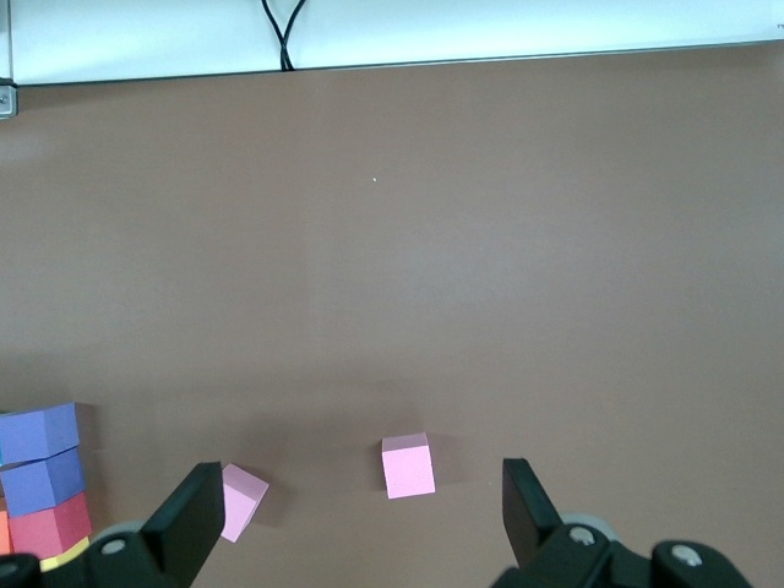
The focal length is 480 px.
### What displacement of the purple block located at column 404, row 453, in camera-frame left/right, up/down and forward/back, would make it coincide with the red block located at column 44, row 533? I need it in centimeters.
Left 46.2 centimeters, then down 10.6 centimeters, then forward 0.7 centimeters.

### Is the purple block located at column 404, row 453 narrow enough to go between the gripper's fingers at their full opening of 10 centimeters?
Yes.

